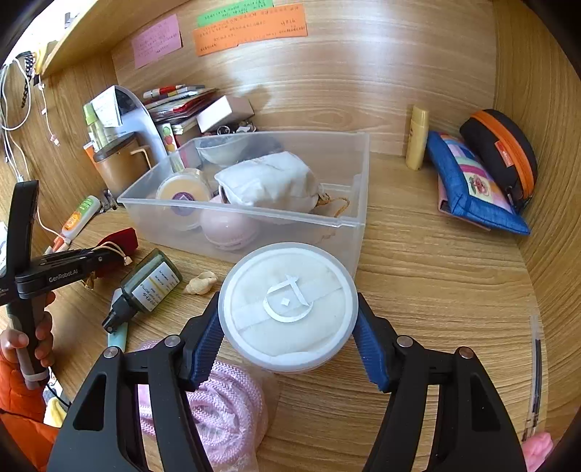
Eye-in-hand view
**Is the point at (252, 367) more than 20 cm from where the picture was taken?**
no

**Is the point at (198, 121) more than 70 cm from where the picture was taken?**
no

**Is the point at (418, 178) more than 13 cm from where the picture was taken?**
yes

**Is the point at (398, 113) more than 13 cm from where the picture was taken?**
yes

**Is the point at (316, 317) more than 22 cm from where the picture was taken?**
no

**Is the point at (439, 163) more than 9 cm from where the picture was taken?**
yes

